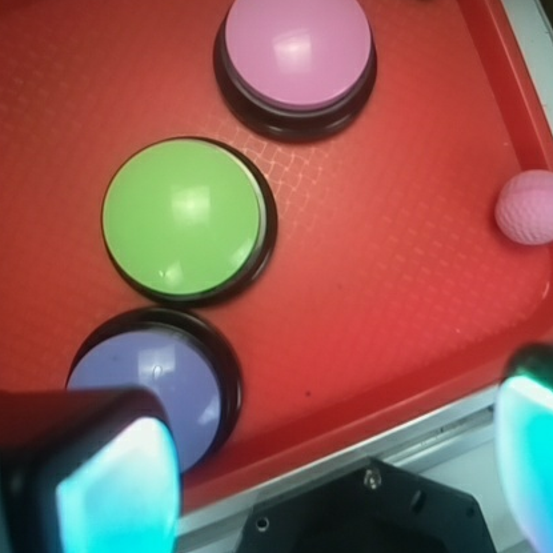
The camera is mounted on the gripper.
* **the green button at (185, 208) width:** 7.4 centimetres
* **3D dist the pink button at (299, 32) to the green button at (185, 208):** 10.0 centimetres
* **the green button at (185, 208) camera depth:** 20.0 centimetres
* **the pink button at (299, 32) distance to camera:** 20.9 centimetres
